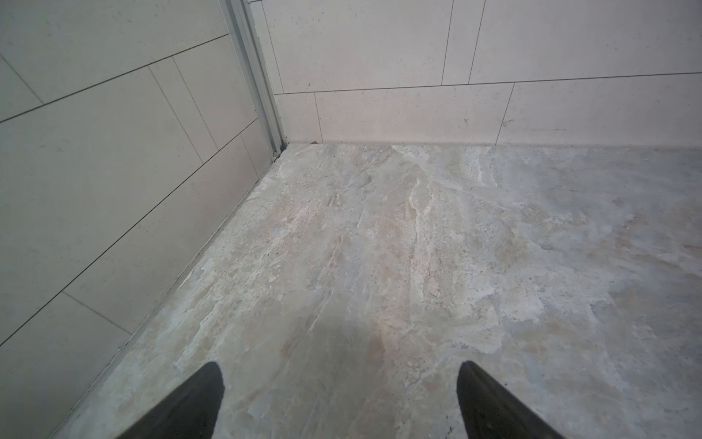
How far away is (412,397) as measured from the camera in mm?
173

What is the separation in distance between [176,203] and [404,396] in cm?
31.7

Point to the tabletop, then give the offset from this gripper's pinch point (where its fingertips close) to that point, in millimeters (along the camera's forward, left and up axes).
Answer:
(418, 247), offset (166, -86, 37)

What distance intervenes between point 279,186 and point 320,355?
257 mm

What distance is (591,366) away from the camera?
0.554 ft

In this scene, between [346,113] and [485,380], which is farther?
[346,113]

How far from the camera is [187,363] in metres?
0.214

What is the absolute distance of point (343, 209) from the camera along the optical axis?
320mm

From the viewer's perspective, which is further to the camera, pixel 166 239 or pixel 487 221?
pixel 166 239

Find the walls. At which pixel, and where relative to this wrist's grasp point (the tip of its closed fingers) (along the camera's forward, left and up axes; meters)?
(113,152), offset (0.151, 0.224, 0.128)

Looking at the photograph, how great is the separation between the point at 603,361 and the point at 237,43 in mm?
543

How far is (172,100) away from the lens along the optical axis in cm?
29.9

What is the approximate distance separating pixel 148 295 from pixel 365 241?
25.1 centimetres

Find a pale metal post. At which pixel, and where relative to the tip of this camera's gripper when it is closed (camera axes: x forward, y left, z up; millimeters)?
[255,76], offset (330, 143, 306)

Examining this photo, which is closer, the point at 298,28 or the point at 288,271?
the point at 288,271

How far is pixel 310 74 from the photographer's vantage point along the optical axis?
0.419m

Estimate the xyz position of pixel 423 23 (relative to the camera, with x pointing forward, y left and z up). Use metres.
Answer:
(0.336, -0.118, 0.270)

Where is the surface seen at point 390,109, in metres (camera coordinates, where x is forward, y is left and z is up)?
(0.417, -0.089, 0.197)

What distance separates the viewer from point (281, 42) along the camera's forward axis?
1.319 ft

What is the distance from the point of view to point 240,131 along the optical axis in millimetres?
400
